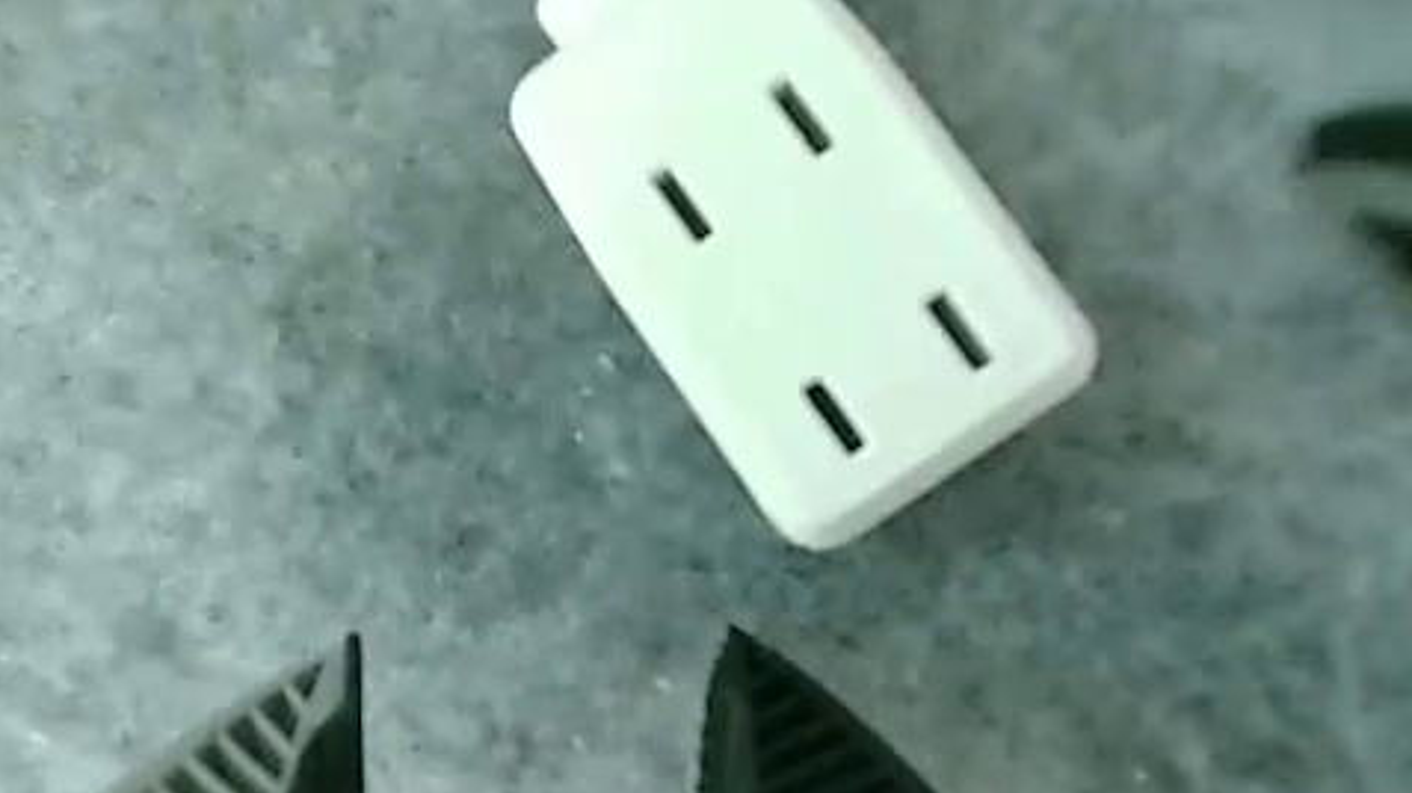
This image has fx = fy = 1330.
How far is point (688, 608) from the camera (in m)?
0.138
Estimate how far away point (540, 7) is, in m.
0.125
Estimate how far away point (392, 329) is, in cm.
14.0
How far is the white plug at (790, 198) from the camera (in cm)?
10.7
